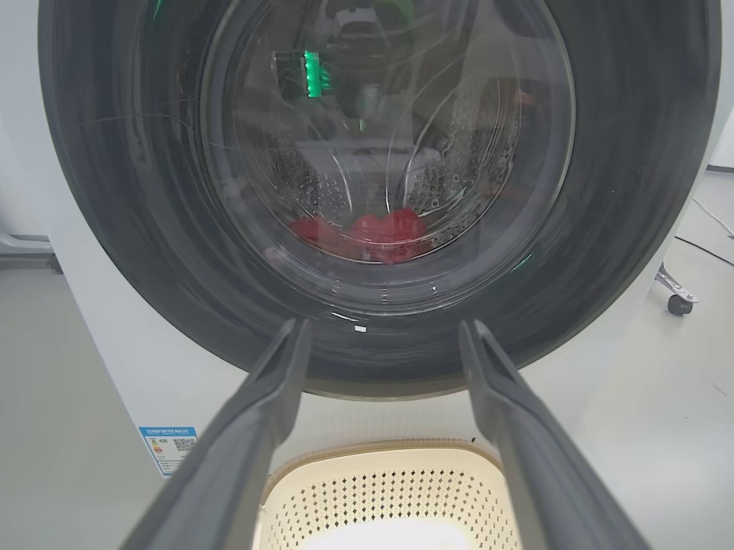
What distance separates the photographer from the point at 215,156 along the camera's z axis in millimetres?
326

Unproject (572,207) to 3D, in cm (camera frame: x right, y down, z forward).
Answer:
(17.9, -5.9, 31.3)

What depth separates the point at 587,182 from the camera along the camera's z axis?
0.301 metres

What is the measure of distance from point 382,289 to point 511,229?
0.140 meters

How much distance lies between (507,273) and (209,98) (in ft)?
0.971

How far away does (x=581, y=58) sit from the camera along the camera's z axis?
0.888 feet

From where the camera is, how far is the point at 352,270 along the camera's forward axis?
1.288 feet

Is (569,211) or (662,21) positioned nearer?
(662,21)

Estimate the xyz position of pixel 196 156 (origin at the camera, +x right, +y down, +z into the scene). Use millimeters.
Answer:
(-141, -98, 321)

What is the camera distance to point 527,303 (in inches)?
13.45

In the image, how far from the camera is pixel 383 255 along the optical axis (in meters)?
0.395

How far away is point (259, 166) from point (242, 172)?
1.6 centimetres

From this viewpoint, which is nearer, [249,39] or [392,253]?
[249,39]

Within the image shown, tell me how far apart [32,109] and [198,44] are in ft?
0.404

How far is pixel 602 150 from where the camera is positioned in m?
0.287

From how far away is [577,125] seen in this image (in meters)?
0.293

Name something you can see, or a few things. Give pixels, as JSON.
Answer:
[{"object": "glossy black-ringed washing machine door", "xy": [116, 192]}]
